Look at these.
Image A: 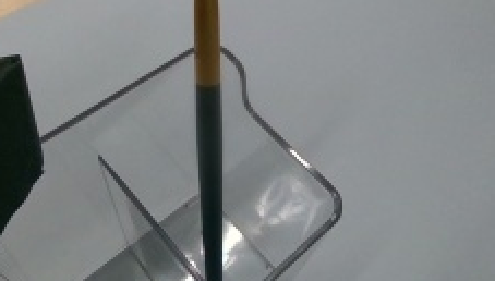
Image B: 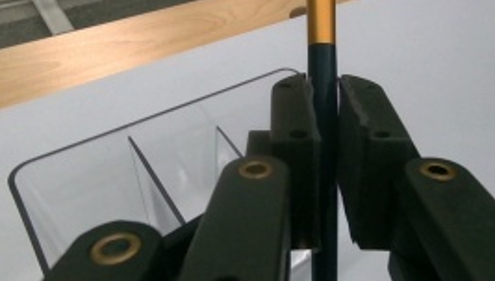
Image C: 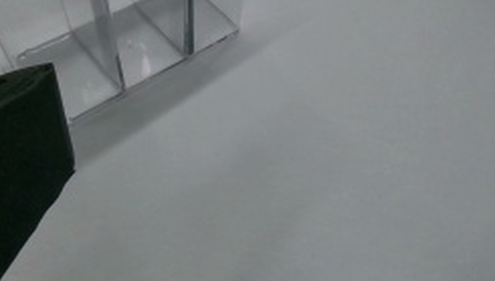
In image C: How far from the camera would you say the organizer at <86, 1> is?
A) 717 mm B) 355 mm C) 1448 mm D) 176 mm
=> D
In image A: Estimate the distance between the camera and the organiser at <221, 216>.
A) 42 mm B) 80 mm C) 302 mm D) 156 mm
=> D
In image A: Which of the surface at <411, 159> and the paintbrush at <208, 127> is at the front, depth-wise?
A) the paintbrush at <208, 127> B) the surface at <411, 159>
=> A
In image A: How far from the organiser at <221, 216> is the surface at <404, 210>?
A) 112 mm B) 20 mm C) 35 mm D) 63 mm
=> A
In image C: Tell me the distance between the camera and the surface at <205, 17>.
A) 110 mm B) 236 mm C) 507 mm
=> B
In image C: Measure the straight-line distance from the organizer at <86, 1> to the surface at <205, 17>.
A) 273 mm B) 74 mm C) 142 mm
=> B
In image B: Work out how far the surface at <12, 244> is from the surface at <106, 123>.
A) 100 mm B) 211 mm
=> A
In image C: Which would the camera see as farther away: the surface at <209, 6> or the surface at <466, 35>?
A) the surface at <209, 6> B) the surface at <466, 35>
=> B
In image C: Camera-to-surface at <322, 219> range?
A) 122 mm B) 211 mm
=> B
